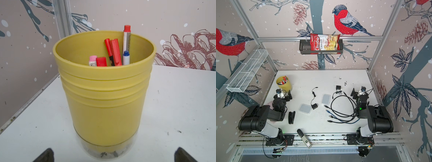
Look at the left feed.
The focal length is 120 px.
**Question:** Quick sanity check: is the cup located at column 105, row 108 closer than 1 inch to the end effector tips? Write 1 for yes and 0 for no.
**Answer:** 0

